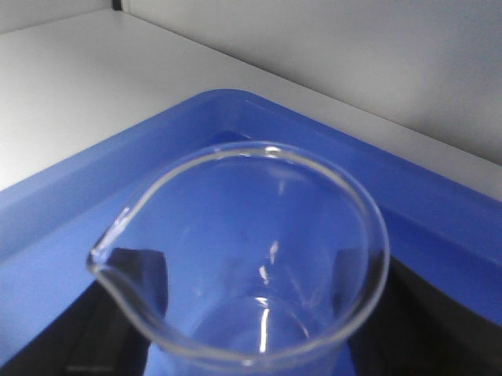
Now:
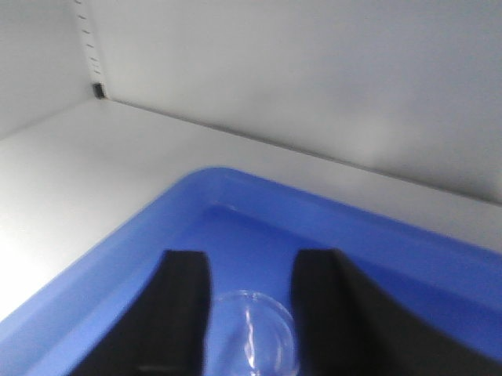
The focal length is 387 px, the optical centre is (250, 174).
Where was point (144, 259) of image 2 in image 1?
[142, 169]
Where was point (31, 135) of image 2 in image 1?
[36, 33]
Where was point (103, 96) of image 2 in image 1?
[119, 9]
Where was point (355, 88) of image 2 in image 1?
[403, 24]
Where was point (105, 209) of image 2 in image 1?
[106, 116]
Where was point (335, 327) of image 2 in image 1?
on the gripper
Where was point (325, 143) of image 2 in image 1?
[355, 88]
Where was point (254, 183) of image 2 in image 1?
[274, 110]
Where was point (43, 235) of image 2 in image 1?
[35, 129]
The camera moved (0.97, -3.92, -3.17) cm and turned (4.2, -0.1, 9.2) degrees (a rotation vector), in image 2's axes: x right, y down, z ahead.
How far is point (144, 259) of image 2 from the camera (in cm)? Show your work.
Match in image 1: (142, 169)
Lens distortion: small
Without the rotation = (142, 169) rotated by (-4.2, 0.1, -9.2) degrees = (145, 215)
Shift in y = 215 - 259 = -44 px
Pixels from centre = 215 - 174 = 41 px
Depth = (focal length * move down - pixels from centre * move ahead) / shift = (387 * (-3.92) - 41 * (-3.17)) / (-44) = (-1517.04 - (-129.97)) / (-44) = -1387.07 / (-44) = 31.5 cm
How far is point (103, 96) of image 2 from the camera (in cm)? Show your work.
Match in image 1: (119, 9)
Lens distortion: small
Without the rotation = (119, 9) rotated by (-4.2, 0.1, -9.2) degrees = (101, 64)
Shift in y = 64 - 96 = -32 px
Pixels from centre = 64 - 174 = -110 px
Depth = (focal length * move down - pixels from centre * move ahead) / shift = (387 * (-3.92) - (-110) * (-3.17)) / (-32) = (-1517.04 - 348.7) / (-32) = -1865.74 / (-32) = 58.3 cm
